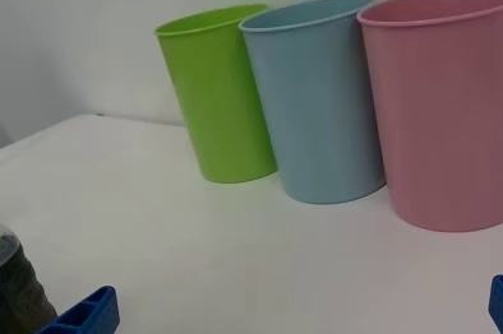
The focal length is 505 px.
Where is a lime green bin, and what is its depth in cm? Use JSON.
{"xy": [217, 94], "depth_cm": 64.3}
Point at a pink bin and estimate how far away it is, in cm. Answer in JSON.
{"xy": [452, 106], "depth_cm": 45.3}
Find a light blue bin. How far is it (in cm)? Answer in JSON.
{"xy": [320, 101], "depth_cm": 54.5}
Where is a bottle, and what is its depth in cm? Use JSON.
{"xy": [20, 291], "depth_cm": 40.6}
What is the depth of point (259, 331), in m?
0.44
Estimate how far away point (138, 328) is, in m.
0.47
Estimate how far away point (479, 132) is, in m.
0.46
